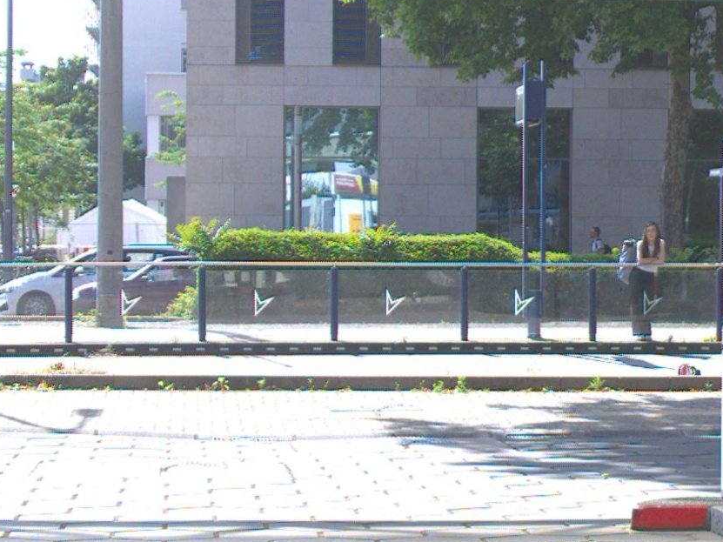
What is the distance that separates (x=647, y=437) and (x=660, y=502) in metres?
5.97

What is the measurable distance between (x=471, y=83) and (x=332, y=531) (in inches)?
2482

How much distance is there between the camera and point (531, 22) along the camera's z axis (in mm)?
65456

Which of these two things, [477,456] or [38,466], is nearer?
[38,466]

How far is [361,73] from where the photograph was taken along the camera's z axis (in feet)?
254

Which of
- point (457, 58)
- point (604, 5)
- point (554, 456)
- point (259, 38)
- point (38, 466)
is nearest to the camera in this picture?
point (38, 466)

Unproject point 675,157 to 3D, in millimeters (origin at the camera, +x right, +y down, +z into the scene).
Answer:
(8180, -2936, 77519)

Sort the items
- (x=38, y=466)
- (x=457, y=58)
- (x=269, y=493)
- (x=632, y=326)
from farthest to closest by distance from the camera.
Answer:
(x=457, y=58) → (x=632, y=326) → (x=38, y=466) → (x=269, y=493)

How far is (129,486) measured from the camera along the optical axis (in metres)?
17.3

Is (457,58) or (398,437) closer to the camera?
(398,437)

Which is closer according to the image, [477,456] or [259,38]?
[477,456]

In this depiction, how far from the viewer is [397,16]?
77459 mm

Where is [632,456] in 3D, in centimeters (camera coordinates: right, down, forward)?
(186, 127, 2047)

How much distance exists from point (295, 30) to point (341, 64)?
59.6 inches

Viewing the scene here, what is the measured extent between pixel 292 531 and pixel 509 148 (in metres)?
63.3

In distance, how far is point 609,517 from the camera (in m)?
15.5

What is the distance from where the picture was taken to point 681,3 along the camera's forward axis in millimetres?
61151

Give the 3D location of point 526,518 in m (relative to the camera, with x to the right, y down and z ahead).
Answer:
(0.86, 1.28, 15.45)

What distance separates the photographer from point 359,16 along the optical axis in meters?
77.4

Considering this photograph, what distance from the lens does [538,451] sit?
69.7ft

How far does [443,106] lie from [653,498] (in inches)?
2394

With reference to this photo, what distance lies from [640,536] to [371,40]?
63543 millimetres

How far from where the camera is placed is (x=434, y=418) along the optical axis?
24.1 metres
